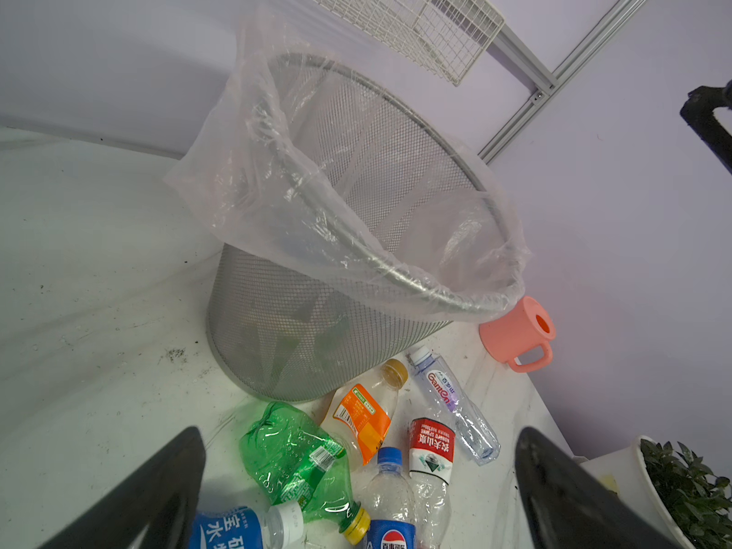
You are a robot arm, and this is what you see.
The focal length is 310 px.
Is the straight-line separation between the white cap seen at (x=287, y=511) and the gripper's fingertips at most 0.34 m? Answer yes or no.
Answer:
yes
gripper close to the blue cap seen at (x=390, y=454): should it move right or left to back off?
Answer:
left
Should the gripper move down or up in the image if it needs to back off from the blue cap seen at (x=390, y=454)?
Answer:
up
